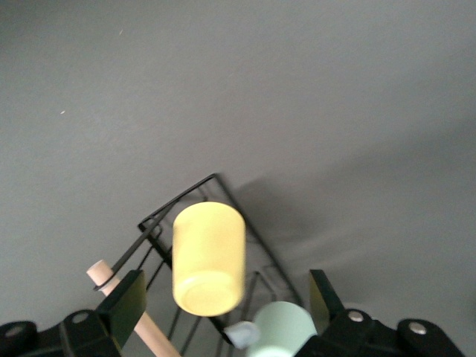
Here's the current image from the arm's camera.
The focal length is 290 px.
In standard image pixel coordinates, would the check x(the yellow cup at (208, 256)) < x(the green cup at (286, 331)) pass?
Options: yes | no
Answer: yes
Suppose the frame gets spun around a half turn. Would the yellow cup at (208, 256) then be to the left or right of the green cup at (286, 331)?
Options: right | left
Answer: right
